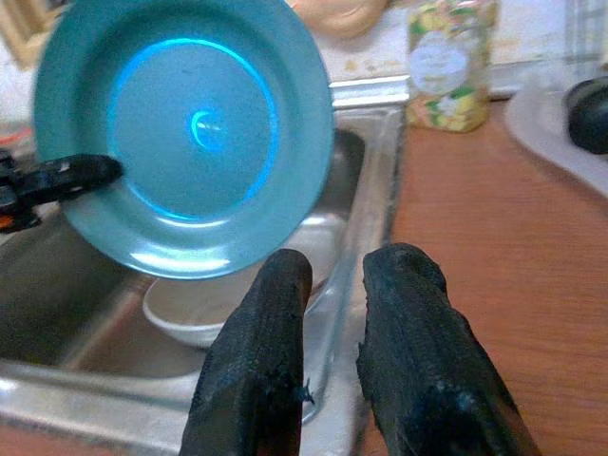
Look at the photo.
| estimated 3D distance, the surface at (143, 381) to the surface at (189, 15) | 24.6 centimeters |
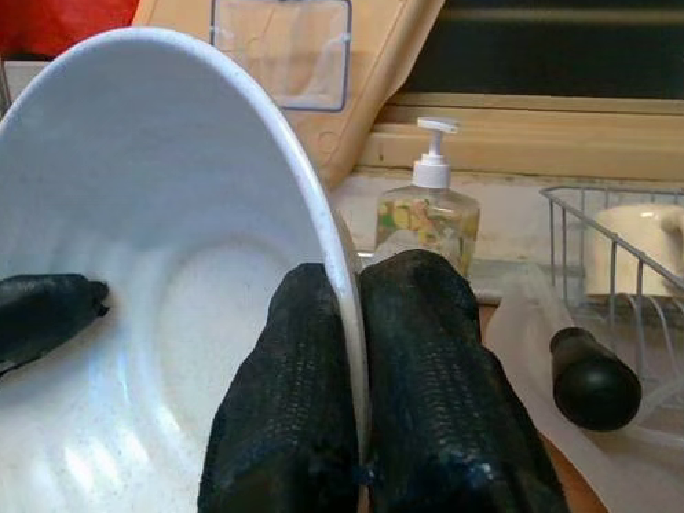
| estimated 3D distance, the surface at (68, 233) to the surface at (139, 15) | 43.5 centimeters |
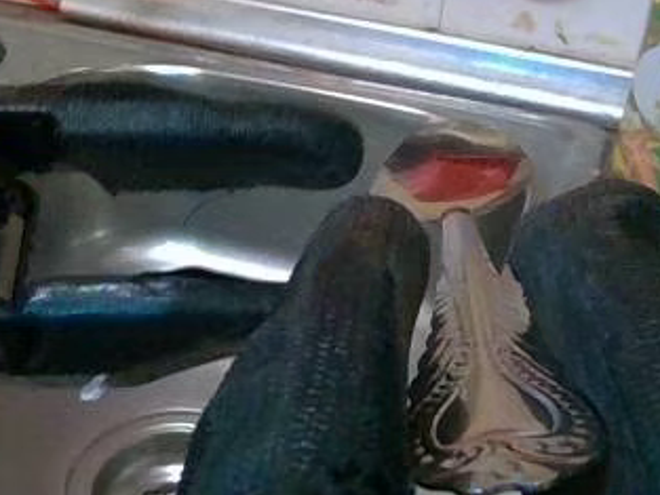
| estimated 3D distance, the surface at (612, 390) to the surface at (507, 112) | 48.8 centimeters |
